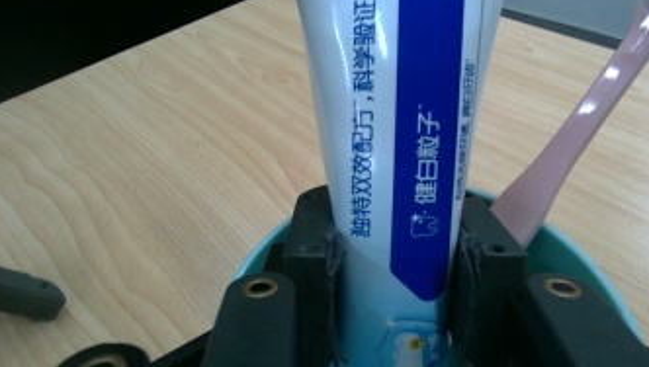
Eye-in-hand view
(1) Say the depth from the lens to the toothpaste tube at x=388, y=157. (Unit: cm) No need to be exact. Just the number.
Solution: 7
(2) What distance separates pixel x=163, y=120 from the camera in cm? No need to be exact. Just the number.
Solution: 33
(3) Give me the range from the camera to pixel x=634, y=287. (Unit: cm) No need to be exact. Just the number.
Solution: 19
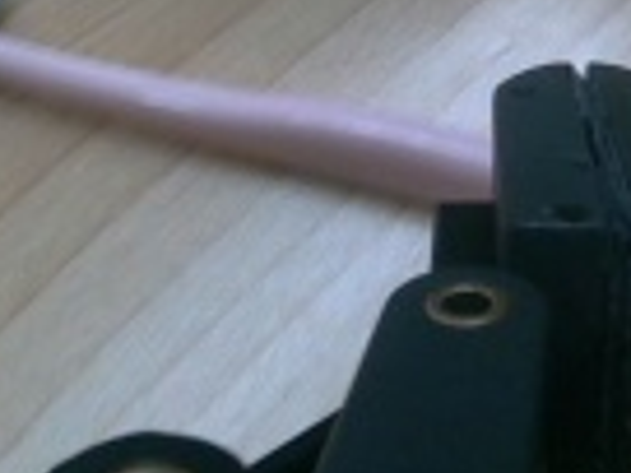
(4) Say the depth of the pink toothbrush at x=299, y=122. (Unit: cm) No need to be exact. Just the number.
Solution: 14
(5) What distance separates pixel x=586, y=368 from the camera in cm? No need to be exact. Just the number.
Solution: 8
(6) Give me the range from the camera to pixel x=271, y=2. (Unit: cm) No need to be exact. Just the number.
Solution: 15
